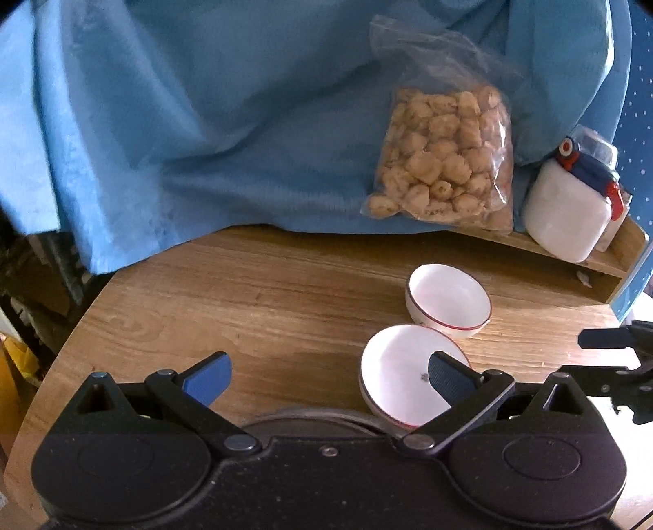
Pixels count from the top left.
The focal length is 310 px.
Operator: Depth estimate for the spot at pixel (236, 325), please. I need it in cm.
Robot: 25.8
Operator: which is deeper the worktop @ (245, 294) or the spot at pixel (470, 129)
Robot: worktop @ (245, 294)
